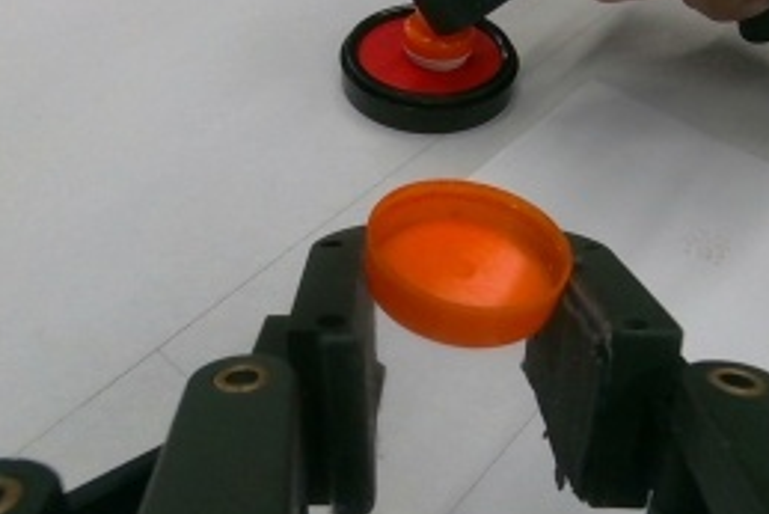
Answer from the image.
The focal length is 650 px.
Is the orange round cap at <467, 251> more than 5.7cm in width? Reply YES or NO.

NO.

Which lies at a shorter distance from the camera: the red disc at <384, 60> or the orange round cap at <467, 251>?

The orange round cap.

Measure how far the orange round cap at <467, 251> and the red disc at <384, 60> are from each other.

16.7cm.

